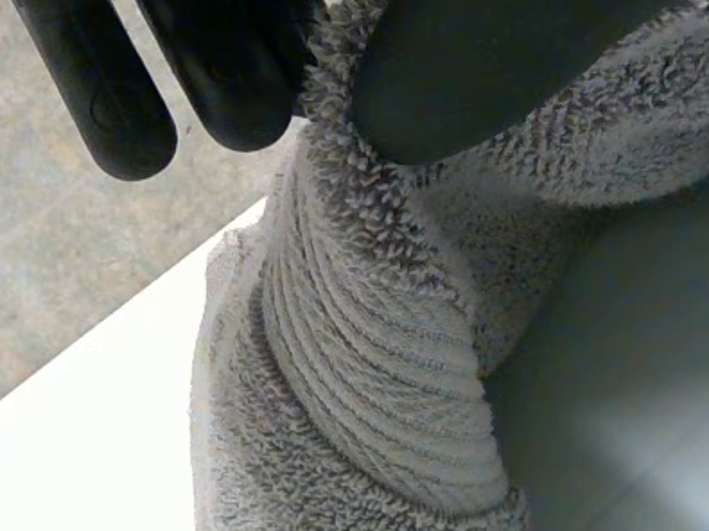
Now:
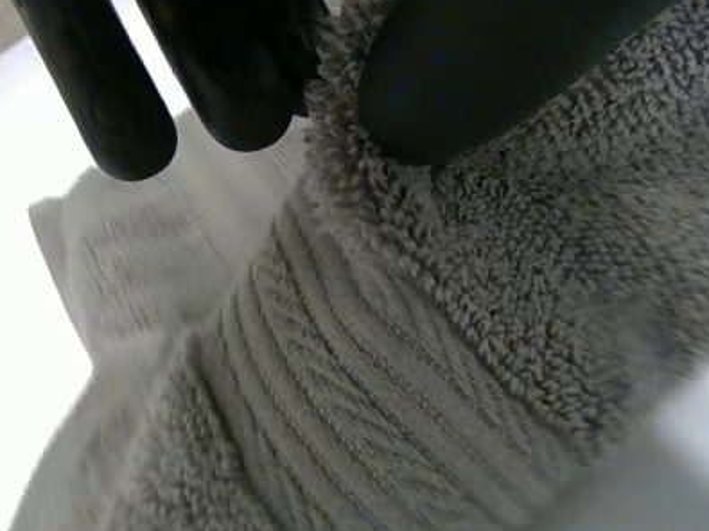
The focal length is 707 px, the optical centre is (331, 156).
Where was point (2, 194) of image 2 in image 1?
[168, 444]
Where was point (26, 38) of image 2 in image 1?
[185, 259]
